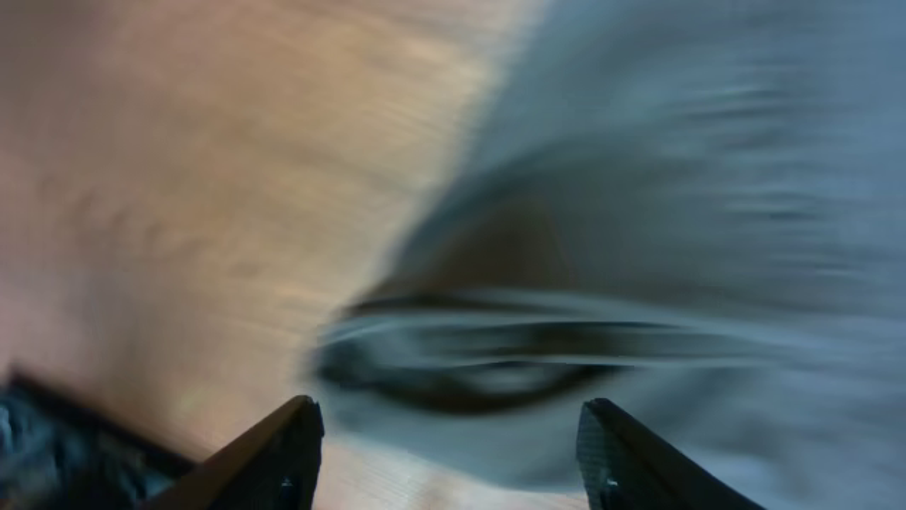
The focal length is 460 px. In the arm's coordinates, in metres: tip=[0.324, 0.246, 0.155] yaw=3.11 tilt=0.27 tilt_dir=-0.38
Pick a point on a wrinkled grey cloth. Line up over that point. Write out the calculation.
Wrinkled grey cloth: at (677, 225)
Going straight down, the gripper lands at: (527, 220)
Gap right in the picture ≈ 0.068 m
Gap up in the picture ≈ 0.009 m
Picture right, in the arm's axes = (cos(yaw), sin(yaw)) = (cos(3.11), sin(3.11)) = (-1.000, 0.032)
Picture up, in the arm's axes = (-sin(yaw), cos(yaw)) = (-0.032, -1.000)
Move = gap right · picture right + gap up · picture up = 0.068 · (-1.000, 0.032) + 0.009 · (-0.032, -1.000) = (-0.068, -0.007) m
New position = tip + move = (0.324, 0.246) + (-0.068, -0.007) = (0.256, 0.239) m
Distance to move = √((-0.068)² + (-0.007)²) = 0.068 m
Already lined up (within 0.02 m)? 0.068 ≥ 0.02, so no
